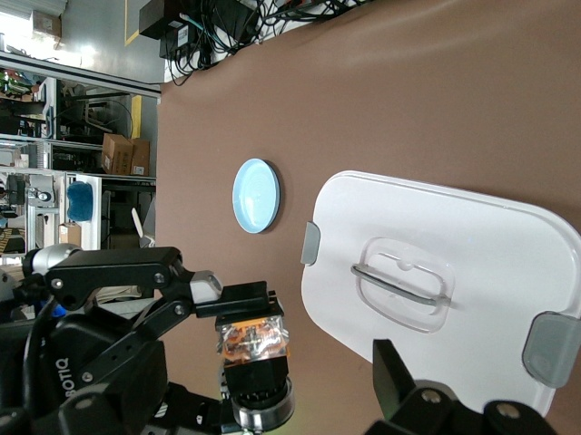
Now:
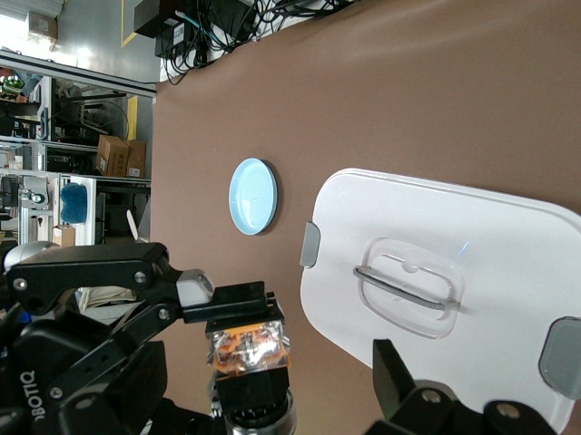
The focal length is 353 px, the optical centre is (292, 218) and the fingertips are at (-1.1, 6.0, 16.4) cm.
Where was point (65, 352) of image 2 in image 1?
[94, 342]
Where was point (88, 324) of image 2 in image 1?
[112, 318]
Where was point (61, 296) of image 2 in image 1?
[91, 294]
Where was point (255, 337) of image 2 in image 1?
[258, 330]
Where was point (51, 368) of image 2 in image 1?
[82, 356]
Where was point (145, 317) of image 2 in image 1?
[163, 312]
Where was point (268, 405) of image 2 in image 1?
[269, 389]
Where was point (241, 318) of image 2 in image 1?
[247, 313]
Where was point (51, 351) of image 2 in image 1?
[82, 341]
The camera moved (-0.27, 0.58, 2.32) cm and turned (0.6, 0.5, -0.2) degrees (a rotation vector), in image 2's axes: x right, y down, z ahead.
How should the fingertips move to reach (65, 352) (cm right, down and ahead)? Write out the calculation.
In image 1: (94, 342)
Lens distortion: small
Without the rotation = (94, 342) rotated by (-0.6, -0.5, 0.2) degrees = (89, 346)
Parallax in x = 89 − 65 = 24 px
Pixels from centre = 89 − 292 = -203 px
Depth = (focal length × move right − pixels from centre × move ahead) / parallax = (353 × (-0.27) − (-203) × 2.32) / 24 = (-95.31 − (-470.96)) / 24 = 375.65 / 24 = 15.7 cm
Right of the camera = (x − centre x) × depth / focal length = (65 − 292) × 15.7 / 353 = -10.1 cm
Down from the camera = (y − centre y) × depth / focal length = (352 − 218) × 15.7 / 353 = 6.0 cm
Offset = (right, down, depth) − fingertips = (-10.1, 6.0, 15.7) − (-1.1, 6.0, 16.4) = (-9.0, 0.0, -0.7) cm
Between the fingers? no
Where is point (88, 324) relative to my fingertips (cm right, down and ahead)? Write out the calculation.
In image 1: (112, 318)
Lens distortion: small
Without the rotation = (112, 318) rotated by (-0.6, -0.5, 0.2) degrees = (107, 322)
Parallax in x = 107 − 88 = 19 px
Pixels from centre = 107 − 292 = -185 px
Depth = (focal length × move right − pixels from centre × move ahead) / parallax = (353 × (-0.27) − (-185) × 2.32) / 19 = (-95.31 − (-429.2)) / 19 = 333.89 / 19 = 17.6 cm
Right of the camera ≈ -10.3 cm
Down from the camera ≈ 5.4 cm
Offset = (right, down, depth) − fingertips = (-10.3, 5.4, 17.6) − (-1.1, 6.0, 16.4) = (-9.2, -0.6, 1.2) cm
Between the fingers? no
